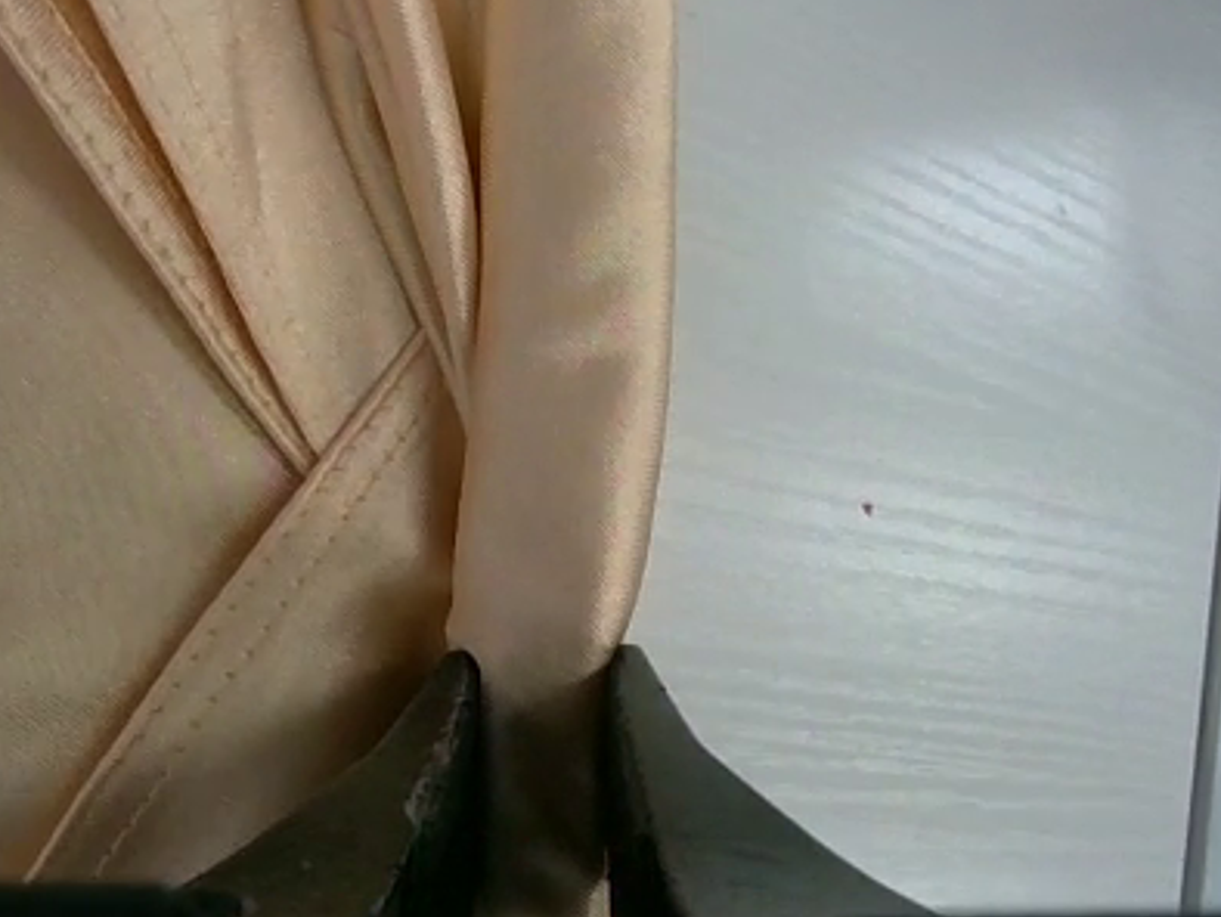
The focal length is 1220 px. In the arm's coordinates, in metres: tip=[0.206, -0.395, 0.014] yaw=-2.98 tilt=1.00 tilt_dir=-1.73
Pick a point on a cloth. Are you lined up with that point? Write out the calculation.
Cloth: at (106, 224)
Spot straight below the gripper: (533, 676)
Error right in the image ≈ -0.049 m
Error up in the image ≈ 0.052 m
Image right, in the arm's axes = (cos(yaw), sin(yaw)) = (cos(-2.98), sin(-2.98)) = (-0.987, -0.161)
Image up, in the arm's axes = (-sin(yaw), cos(yaw)) = (0.161, -0.987)
Move = error right × image right + error up × image up = -0.049 × (-0.987, -0.161) + 0.052 × (0.161, -0.987) = (0.057, -0.043) m
Goal = tip + move = (0.206, -0.395) + (0.057, -0.043) = (0.263, -0.438) m
Length of the move = √(0.057² + (-0.043)²) = 0.071 m
Lined up (within 0.02 m)? 0.071 ≥ 0.02, so no
